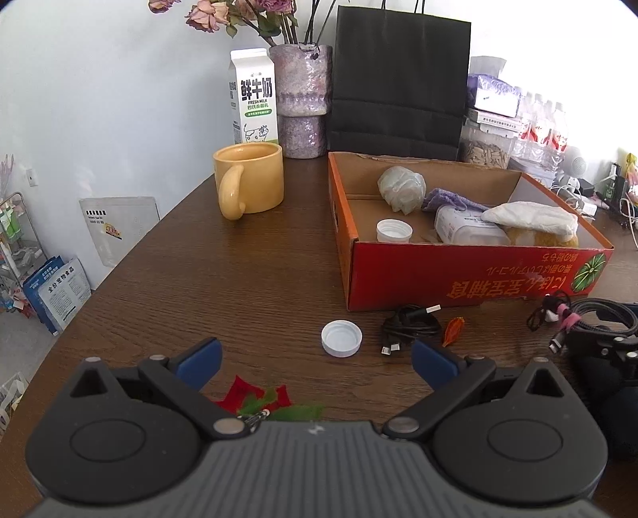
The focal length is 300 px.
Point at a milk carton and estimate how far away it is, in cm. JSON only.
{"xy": [253, 96], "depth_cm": 46.0}
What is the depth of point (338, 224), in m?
0.282
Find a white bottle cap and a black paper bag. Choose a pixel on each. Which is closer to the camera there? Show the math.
White bottle cap: at (341, 338), depth ≈ 21.4 cm
Black paper bag: at (398, 80), depth ≈ 45.6 cm
Compare the depths: 21.4 < 45.6
Closer to the camera: white bottle cap
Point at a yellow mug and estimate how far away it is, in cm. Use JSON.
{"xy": [251, 182], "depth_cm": 35.7}
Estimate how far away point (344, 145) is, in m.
0.549
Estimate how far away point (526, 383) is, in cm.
6.7
